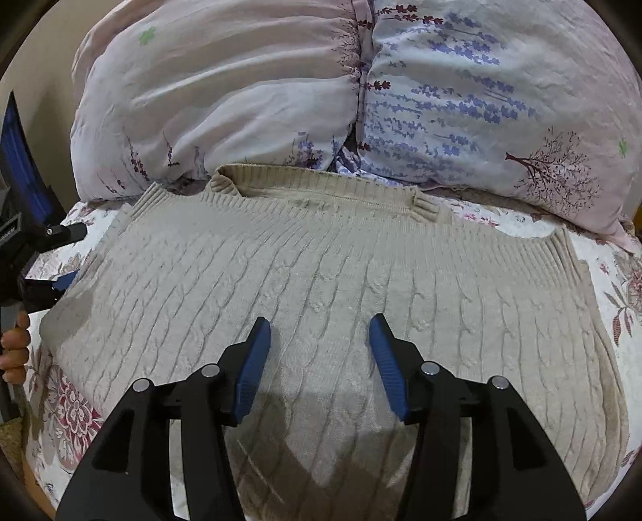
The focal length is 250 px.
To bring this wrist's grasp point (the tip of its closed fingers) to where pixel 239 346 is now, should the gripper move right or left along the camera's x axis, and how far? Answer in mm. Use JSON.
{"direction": "left", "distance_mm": 34}

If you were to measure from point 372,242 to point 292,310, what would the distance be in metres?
0.077

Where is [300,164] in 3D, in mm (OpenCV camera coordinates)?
(-20, -94, 225)

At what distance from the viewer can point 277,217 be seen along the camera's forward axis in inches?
7.73

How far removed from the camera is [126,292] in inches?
5.33

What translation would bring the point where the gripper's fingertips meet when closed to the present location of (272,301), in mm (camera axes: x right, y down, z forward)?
(-27, -15, 3)

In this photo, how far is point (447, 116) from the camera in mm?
174

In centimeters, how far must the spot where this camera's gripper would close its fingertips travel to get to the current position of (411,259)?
7.4

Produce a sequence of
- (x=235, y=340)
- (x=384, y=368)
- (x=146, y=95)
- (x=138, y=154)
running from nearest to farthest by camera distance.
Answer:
(x=384, y=368) < (x=235, y=340) < (x=146, y=95) < (x=138, y=154)

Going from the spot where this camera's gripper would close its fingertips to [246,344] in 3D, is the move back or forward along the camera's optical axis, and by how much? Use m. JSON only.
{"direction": "back", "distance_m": 0.037}

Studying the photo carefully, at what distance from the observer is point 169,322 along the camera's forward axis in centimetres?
12.1

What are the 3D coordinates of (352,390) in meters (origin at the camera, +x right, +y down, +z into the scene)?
(0.014, 0.057, 0.097)

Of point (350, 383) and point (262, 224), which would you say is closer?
point (350, 383)

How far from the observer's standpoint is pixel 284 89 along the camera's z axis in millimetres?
185

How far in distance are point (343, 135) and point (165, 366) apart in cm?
24.4

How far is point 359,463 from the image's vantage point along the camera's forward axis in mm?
75

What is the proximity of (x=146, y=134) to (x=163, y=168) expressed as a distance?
0.049 m

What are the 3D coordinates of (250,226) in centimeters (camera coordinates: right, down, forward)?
(-5.5, -2.8, 18.7)

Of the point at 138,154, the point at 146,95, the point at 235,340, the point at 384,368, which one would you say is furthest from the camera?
the point at 138,154

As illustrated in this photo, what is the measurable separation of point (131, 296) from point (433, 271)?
0.666ft

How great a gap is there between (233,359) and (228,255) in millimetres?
92

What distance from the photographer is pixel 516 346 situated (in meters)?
0.099

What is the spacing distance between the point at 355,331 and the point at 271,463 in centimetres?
7.5

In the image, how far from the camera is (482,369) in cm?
9.5

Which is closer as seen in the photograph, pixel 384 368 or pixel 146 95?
pixel 384 368

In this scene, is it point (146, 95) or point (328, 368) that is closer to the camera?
point (328, 368)

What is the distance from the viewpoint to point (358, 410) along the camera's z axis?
0.091m
